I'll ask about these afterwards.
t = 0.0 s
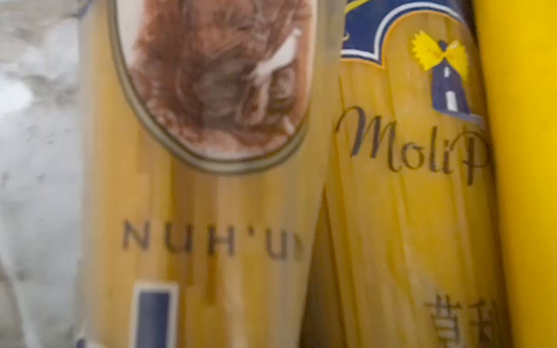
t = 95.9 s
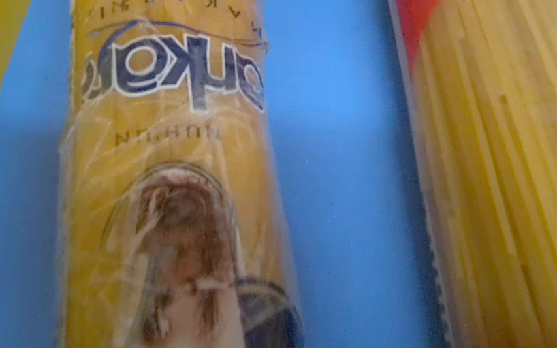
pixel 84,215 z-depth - 11 centimetres.
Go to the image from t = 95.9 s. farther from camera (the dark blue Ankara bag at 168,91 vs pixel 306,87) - Pixel 306,87.
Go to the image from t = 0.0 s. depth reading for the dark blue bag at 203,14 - 6 centimetres.
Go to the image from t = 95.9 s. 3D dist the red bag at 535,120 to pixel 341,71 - 6 centimetres.
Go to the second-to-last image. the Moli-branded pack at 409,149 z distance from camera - 12 centimetres.
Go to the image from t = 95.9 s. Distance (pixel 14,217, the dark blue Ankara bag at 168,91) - 7 centimetres.
